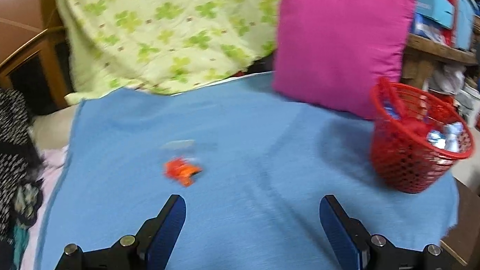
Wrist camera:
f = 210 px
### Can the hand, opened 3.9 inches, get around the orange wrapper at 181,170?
yes

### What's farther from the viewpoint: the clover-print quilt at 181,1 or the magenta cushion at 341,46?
the clover-print quilt

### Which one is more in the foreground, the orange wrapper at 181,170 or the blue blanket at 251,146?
the orange wrapper

